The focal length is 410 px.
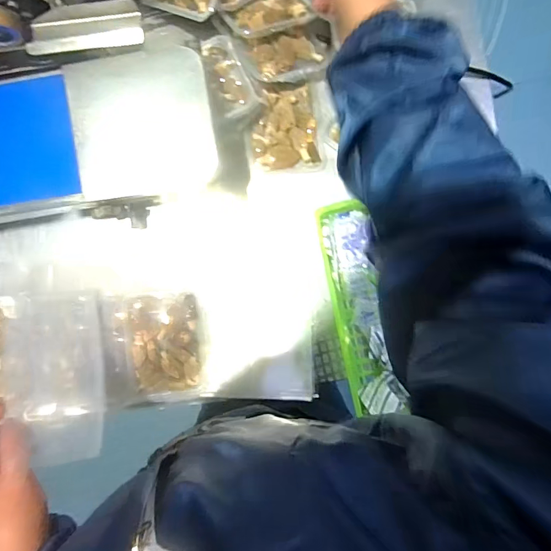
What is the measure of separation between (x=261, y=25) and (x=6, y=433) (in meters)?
0.529

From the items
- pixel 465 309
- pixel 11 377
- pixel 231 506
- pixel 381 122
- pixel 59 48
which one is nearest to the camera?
pixel 231 506

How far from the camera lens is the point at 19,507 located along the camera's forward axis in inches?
13.90

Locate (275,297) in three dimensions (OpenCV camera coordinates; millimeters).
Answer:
(-3, 32, 639)

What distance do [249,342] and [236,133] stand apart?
0.310 metres

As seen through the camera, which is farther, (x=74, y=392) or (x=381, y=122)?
(x=74, y=392)

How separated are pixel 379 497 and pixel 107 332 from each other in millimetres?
461

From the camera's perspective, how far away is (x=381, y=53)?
1.077ft

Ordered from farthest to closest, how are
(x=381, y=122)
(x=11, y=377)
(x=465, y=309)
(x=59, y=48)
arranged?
(x=11, y=377)
(x=59, y=48)
(x=381, y=122)
(x=465, y=309)

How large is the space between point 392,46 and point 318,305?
0.378 metres

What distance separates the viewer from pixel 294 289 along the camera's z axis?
63.3 cm

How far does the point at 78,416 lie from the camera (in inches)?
25.04

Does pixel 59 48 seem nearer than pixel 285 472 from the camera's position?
No

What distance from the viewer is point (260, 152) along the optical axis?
584mm

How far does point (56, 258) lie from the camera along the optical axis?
602 mm

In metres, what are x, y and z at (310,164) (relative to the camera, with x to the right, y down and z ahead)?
(0.050, -0.165, 0.596)

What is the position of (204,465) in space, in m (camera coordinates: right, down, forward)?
(-0.048, 0.125, 0.282)

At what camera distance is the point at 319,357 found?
638 mm

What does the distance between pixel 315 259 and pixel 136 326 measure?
27.8cm

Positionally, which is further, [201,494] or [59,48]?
[59,48]

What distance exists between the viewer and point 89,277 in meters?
0.611

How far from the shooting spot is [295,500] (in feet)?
0.730

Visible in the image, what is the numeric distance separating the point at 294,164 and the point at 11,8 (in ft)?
1.242
